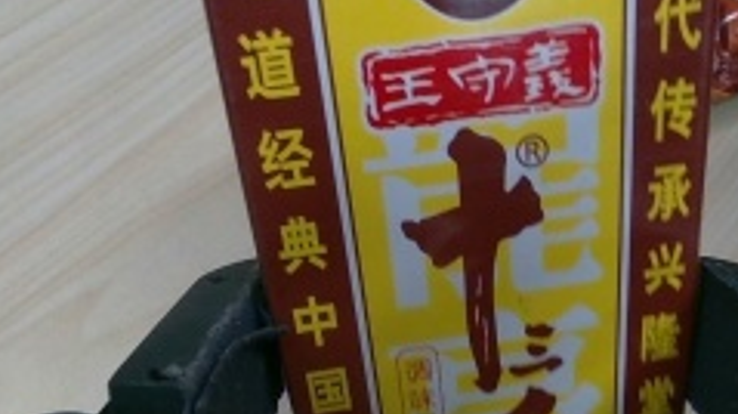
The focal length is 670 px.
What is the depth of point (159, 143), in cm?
20.4
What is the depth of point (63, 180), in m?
0.20
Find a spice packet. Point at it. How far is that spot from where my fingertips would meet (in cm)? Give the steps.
Where the fingertips would meet: at (483, 307), depth: about 11.4 cm
Spice packet: at (452, 26), depth: about 7.4 cm
Forward = object depth - fingertip depth = 7.4 - 11.4 = -4.0 cm
Right of the fingertips: about -0.7 cm
Down from the fingertips: about -3.4 cm
Straight-line distance = sqrt(forward^2 + right^2 + down^2) = sqrt((-4.0)^2 + (-0.7)^2 + (-3.4)^2) = 5.3 cm
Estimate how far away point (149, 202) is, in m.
0.19
